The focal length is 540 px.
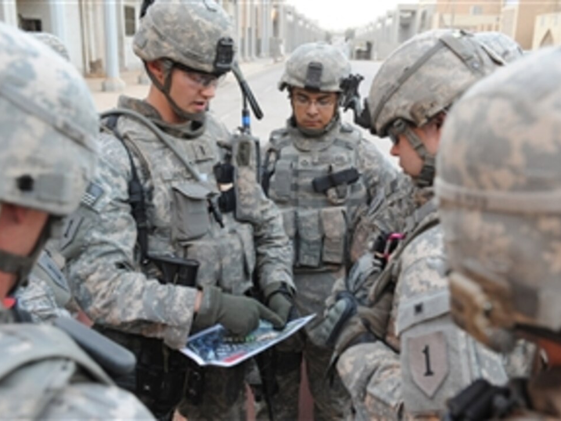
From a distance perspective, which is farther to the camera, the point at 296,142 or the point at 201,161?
the point at 296,142

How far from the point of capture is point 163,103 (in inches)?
86.8

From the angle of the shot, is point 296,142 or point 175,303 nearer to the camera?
point 175,303

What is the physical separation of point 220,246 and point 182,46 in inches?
31.4

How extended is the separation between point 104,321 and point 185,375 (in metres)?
0.47

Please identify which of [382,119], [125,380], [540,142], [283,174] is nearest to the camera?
[540,142]

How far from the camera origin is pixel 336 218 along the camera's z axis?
3066mm

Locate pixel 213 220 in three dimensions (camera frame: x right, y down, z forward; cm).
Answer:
(-27, 4, 222)

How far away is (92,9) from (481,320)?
20135 millimetres

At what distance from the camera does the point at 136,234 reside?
1.98 meters

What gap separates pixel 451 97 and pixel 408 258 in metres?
0.52

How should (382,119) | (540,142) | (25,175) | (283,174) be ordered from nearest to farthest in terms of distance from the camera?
(540,142)
(25,175)
(382,119)
(283,174)

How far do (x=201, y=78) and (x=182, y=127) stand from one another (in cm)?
21

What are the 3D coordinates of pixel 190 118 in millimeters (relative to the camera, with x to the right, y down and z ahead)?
(-371, -381, 2237)

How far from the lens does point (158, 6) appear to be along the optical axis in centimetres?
221

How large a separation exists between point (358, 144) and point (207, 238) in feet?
4.77

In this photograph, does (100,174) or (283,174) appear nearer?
(100,174)

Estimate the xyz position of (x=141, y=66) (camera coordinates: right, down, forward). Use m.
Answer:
(-5.51, -5.69, 21.47)

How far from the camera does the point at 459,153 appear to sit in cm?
87

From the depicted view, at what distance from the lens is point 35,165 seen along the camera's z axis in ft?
3.20

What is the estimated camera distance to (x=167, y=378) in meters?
2.17

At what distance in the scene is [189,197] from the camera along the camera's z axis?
6.76 feet

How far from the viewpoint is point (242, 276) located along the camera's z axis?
2.29m
